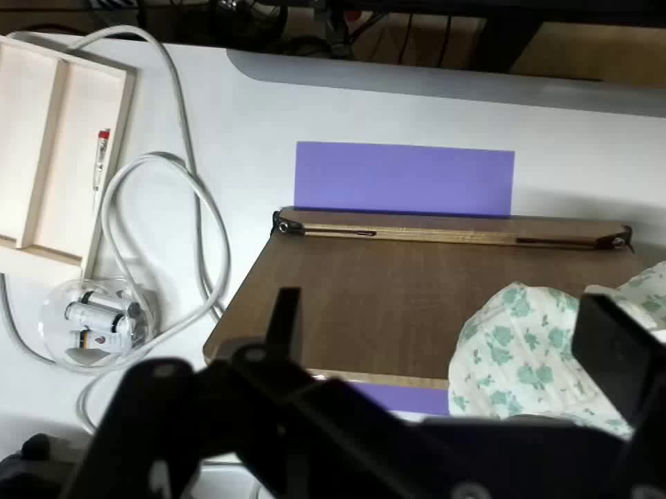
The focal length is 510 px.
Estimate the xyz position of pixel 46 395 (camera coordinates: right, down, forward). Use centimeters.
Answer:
(-39.4, 20.1, 71.0)

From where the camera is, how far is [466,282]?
0.488 m

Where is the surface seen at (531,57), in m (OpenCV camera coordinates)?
(0.520, -0.504, 1.325)

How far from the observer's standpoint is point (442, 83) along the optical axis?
59.1 centimetres

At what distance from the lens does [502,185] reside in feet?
1.936

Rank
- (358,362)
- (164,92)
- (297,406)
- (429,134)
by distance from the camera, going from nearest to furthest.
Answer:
(297,406), (358,362), (429,134), (164,92)

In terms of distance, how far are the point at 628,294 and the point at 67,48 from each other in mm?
690

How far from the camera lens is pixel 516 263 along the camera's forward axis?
20.39 inches

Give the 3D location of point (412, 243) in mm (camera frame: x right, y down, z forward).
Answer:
(89, -7, 567)

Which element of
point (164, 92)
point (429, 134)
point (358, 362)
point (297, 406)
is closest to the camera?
point (297, 406)

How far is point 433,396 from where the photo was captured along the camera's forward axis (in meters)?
0.609

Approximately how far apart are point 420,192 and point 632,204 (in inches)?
9.42

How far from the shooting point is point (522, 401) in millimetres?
357

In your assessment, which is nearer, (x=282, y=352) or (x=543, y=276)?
(x=282, y=352)

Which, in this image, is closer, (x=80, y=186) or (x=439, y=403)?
(x=439, y=403)

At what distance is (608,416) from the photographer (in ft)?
1.157

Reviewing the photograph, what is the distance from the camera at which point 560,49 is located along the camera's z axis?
131.6 centimetres

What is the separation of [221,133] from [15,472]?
485 mm

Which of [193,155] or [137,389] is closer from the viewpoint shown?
[137,389]

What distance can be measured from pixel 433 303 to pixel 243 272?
281 millimetres

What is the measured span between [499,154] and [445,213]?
0.091 metres

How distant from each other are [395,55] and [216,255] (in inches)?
35.64

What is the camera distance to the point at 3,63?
0.654m
